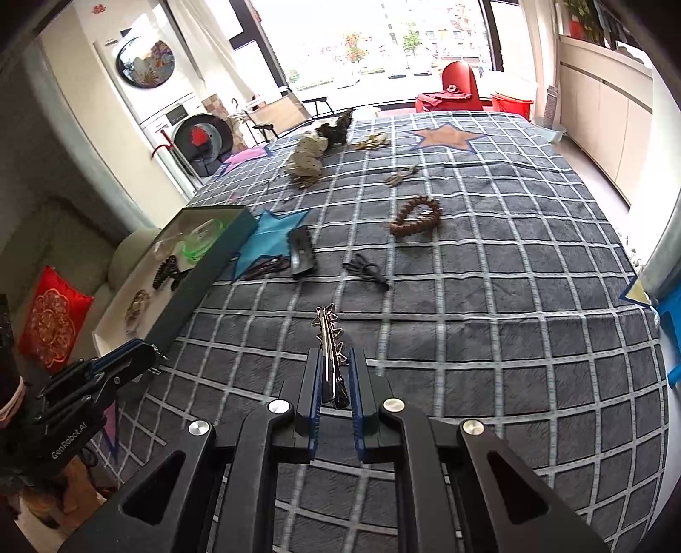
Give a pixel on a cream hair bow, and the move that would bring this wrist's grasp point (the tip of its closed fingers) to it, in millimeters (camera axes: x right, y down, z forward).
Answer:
(307, 160), offset (-40, -240, 242)

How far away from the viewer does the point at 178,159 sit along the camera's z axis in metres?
1.067

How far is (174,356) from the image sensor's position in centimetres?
25.1

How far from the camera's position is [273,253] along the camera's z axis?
0.294 m

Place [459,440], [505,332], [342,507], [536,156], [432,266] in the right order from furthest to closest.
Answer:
[536,156]
[432,266]
[505,332]
[342,507]
[459,440]

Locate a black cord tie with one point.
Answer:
(367,270)

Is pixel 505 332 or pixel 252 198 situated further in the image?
pixel 252 198

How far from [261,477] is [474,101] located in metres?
1.853

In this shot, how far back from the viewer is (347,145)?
1.398 ft

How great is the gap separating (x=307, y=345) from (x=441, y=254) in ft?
0.467

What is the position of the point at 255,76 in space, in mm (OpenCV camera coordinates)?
(-641, -1775, 1555)

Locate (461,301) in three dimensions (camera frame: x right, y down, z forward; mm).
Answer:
(101, 8, 189)

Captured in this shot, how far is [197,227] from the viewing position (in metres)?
0.370

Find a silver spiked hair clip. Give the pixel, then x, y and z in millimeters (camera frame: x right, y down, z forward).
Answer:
[329, 336], at (-2, 24, 135)

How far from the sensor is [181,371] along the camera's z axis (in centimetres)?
23.4

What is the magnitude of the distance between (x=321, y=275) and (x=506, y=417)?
19.9cm

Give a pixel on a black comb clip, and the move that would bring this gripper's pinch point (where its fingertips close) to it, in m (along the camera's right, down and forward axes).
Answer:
(301,251), offset (-0.034, -0.078, 0.143)

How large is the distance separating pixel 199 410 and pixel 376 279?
201 mm

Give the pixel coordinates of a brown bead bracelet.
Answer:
(417, 215)

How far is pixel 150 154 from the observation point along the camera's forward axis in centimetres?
94.9

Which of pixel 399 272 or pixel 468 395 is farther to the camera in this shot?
pixel 399 272

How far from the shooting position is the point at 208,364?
23.0cm
